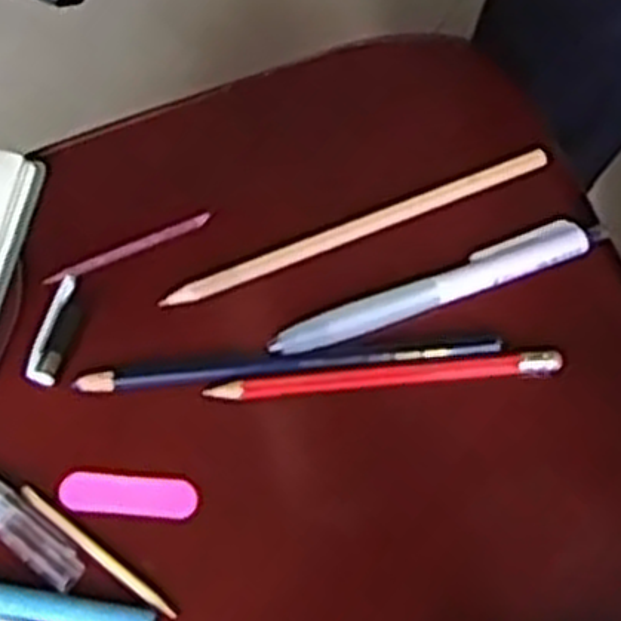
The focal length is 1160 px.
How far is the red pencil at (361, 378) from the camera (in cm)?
43.3
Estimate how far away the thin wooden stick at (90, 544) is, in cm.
40.9
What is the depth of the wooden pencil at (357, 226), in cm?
45.9
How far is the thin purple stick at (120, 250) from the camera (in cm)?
45.8
